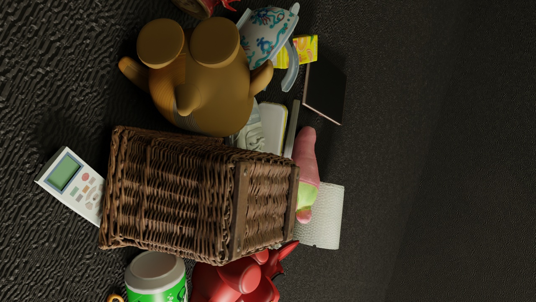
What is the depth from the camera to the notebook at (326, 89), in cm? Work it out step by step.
Edges: (319, 54), (340, 125)
Physical size across the view ≈ 18.5 cm
Size in pixels = sqrt((340 - 319)^2 + (125 - 54)^2) = 74 px
Focal length ≈ 380 px
Distance = focal length * physical size / size in pixels = 380 * 18.5 / 74 = 95.0 cm
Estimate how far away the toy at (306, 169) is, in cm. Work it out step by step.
Edges: (302, 128), (309, 221)
Physical size across the view ≈ 22.1 cm
Size in pixels = sqrt((309 - 302)^2 + (221 - 128)^2) = 93 px
Distance = focal length * physical size / size in pixels = 380 * 22.1 / 93 = 90.3 cm
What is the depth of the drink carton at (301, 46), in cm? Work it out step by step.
Edges: (272, 59), (317, 48)
Physical size across the view ≈ 9.9 cm
Size in pixels = sqrt((317 - 272)^2 + (59 - 48)^2) = 46 px
Distance = focal length * physical size / size in pixels = 380 * 9.9 / 46 = 81.8 cm
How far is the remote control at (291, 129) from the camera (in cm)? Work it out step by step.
Edges: (297, 99), (286, 157)
Physical size across the view ≈ 12.7 cm
Size in pixels = sqrt((297 - 286)^2 + (157 - 99)^2) = 59 px
Distance = focal length * physical size / size in pixels = 380 * 12.7 / 59 = 81.8 cm
